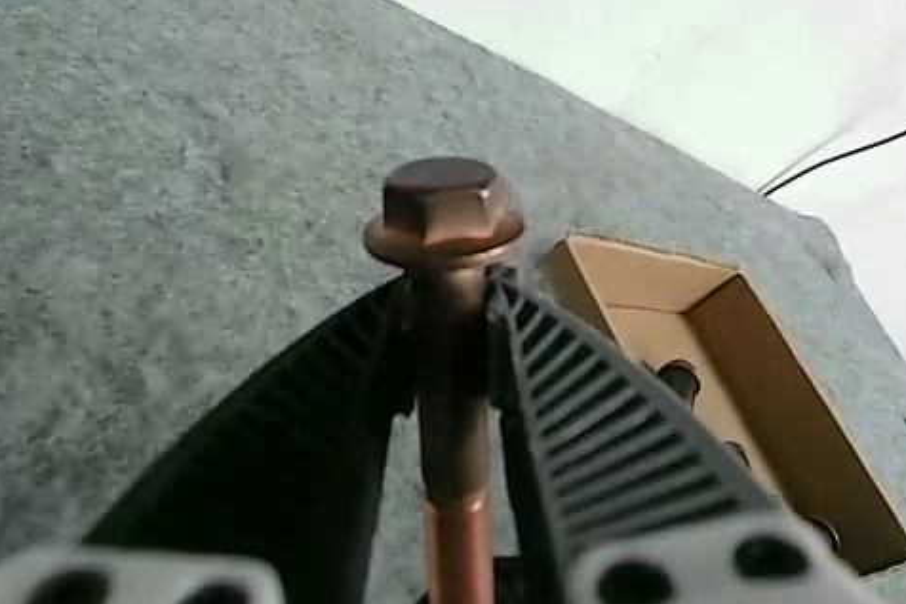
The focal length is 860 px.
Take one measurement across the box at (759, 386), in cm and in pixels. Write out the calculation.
True size ≈ 18.3 cm
Endpoints: (593, 236), (892, 507)
Size in the image = √((892 − 593)² + (507 − 236)²) = 404 px
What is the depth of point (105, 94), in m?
0.296
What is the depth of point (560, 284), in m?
0.350
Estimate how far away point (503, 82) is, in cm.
53.2
